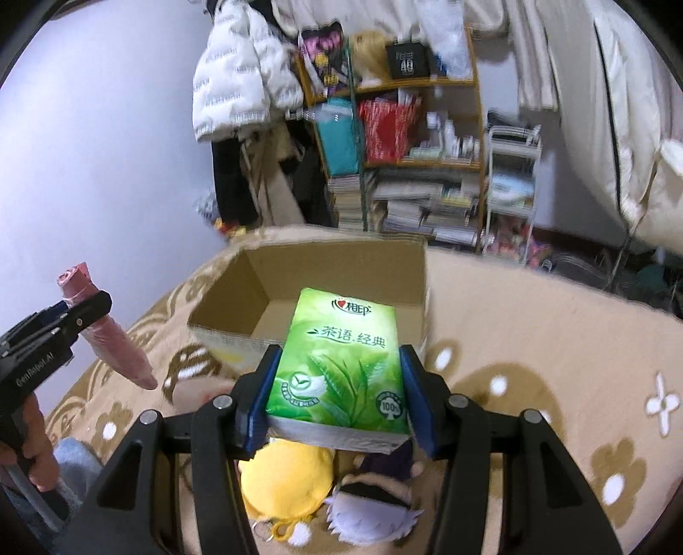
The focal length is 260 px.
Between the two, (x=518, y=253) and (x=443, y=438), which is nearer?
(x=443, y=438)

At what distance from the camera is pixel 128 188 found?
0.856 metres

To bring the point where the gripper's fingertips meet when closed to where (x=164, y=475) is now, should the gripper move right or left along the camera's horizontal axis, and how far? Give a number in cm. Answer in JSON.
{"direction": "left", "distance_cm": 5.1}

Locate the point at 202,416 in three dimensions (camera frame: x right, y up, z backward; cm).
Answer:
(-4.2, -4.1, -6.6)

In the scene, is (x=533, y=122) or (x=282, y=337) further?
(x=533, y=122)

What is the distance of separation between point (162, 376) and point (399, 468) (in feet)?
1.227

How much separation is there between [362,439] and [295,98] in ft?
3.680

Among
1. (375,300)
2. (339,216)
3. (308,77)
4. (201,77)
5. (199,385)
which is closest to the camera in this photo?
(199,385)

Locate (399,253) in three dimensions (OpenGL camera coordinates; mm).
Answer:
(67, 34, -294)

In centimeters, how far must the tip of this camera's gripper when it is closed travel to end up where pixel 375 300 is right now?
23.2

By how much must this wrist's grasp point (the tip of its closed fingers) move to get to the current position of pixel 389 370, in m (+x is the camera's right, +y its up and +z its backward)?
(0.019, 0.001, 0.025)

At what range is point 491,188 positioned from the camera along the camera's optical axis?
0.797m

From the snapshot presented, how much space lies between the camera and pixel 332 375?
0.315 ft

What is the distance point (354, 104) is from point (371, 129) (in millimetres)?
124

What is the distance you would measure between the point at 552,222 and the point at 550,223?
0.016 meters

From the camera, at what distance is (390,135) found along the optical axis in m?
0.880

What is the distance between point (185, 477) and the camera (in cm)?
21.1

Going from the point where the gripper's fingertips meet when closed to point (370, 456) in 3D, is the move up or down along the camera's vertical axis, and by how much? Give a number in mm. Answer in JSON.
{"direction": "down", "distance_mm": 125}

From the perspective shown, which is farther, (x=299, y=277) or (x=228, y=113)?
(x=228, y=113)

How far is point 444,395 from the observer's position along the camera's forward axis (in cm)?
8.0

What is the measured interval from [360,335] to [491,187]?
94.2 cm

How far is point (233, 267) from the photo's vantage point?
1.087 ft

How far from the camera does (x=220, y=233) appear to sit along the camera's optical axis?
1.337 meters

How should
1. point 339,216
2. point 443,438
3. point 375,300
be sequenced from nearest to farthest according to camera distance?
point 443,438
point 375,300
point 339,216

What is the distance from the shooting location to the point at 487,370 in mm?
259

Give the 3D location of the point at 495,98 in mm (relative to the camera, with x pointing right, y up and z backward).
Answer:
(655, 780, -758)

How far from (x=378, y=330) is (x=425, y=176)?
1.056m
